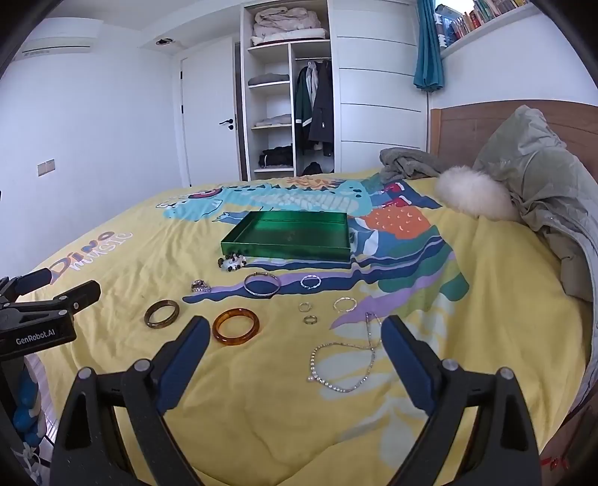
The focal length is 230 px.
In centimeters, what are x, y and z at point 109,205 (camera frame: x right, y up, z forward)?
(-171.2, 42.0, 155.9)

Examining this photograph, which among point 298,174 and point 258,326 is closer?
point 258,326

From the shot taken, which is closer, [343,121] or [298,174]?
[343,121]

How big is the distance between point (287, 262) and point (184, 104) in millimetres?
2690

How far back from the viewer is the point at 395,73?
1.204m

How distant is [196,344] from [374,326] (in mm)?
289

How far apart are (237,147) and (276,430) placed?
232.1 cm

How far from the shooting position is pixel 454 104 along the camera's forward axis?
91.5 centimetres

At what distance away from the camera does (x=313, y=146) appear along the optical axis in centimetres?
176.2

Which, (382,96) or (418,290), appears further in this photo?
(382,96)

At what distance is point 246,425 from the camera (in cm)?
20.1

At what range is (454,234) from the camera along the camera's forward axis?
39.5cm

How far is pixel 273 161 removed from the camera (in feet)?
6.193

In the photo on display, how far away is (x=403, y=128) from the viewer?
4.637 feet

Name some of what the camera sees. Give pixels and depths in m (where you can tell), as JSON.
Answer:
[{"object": "white fluffy cushion", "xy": [473, 196], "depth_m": 0.418}, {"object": "orange bangle", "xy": [236, 326]}, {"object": "green jacket", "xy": [542, 180]}, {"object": "beaded bracelet", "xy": [232, 262]}, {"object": "crystal necklace", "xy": [344, 359]}, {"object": "empty green tray", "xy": [284, 251], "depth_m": 0.508}]

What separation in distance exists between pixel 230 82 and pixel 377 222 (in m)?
2.120

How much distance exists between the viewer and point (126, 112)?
4.845 feet

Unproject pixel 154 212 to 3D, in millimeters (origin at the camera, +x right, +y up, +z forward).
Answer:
(-667, 186, 922)
